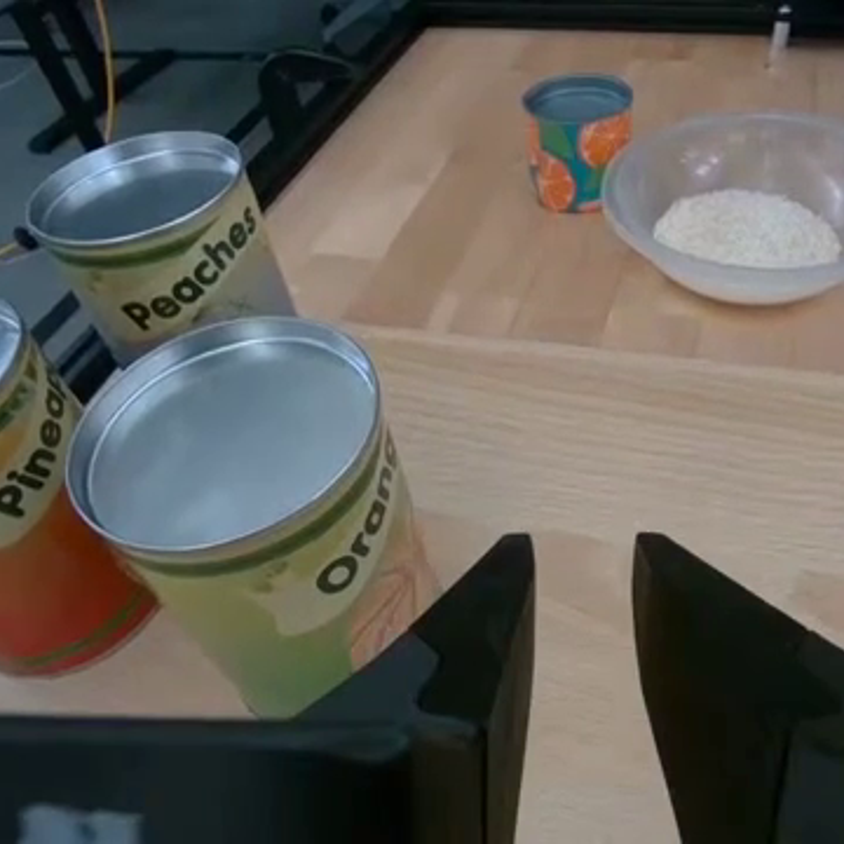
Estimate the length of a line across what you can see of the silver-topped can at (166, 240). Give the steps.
True size ≈ 6.1 cm
Opposite edges: (67, 274), (258, 209)
Size in the image = sqrt((258 - 67)^2 + (274 - 209)^2) = 202 px
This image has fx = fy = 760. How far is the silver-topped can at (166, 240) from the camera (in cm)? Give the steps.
Distance = focal length * true size / size in the image = 760 * 6.1 / 202 = 23.0 cm
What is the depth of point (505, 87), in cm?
59.2
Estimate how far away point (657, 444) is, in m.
0.278
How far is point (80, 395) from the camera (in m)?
0.359
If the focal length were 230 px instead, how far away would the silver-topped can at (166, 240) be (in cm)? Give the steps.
Distance = focal length * true size / size in the image = 230 * 6.1 / 202 = 6.9 cm
